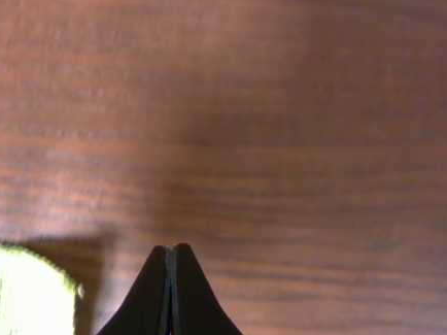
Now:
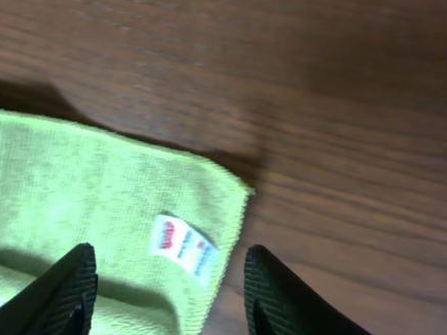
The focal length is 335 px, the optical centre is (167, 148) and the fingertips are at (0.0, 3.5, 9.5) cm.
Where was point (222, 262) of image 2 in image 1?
out of view
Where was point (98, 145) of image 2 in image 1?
out of view
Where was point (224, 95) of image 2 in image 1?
[40, 163]
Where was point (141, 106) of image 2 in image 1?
out of view
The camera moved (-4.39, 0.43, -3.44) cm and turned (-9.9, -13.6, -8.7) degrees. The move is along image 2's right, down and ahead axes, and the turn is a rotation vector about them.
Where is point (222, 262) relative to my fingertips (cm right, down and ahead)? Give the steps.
In image 1: out of view, so can't triangulate
Depth by eye ≈ 15.4 cm
Right of the camera = (x - centre x) × depth / focal length = (222 - 167) × 15.4 / 335 = 2.5 cm
Down from the camera = (y - centre y) × depth / focal length = (262 - 148) × 15.4 / 335 = 5.2 cm
Offset = (right, down, depth) - fingertips = (2.5, 5.2, 15.4) - (0.0, 3.5, 9.5) = (2.5, 1.7, 5.9) cm
Is that point where the fingertips would close? no
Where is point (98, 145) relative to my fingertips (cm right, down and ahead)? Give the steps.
In image 1: out of view, so can't triangulate
Depth by eye ≈ 18.0 cm
Right of the camera = (x - centre x) × depth / focal length = (98 - 167) × 18.0 / 335 = -3.7 cm
Down from the camera = (y - centre y) × depth / focal length = (145 - 148) × 18.0 / 335 = -0.2 cm
Offset = (right, down, depth) - fingertips = (-3.7, -0.2, 18.0) - (0.0, 3.5, 9.5) = (-3.7, -3.7, 8.5) cm
Is that point where the fingertips would close? no
